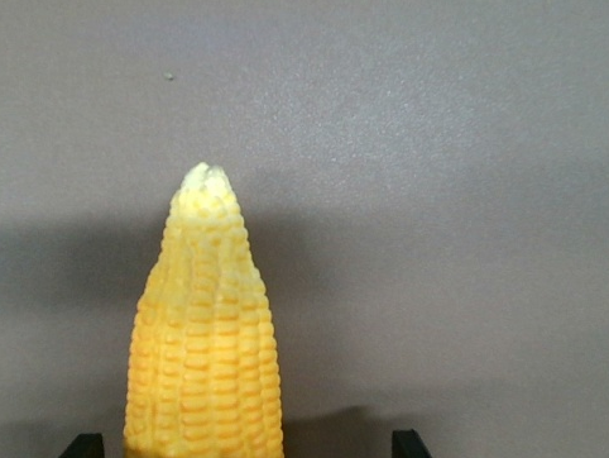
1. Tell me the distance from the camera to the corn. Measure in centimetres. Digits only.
12.0
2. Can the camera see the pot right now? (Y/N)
N
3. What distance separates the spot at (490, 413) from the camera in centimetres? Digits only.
16.4
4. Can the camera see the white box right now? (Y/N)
N
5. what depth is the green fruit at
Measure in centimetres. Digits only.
not in this picture
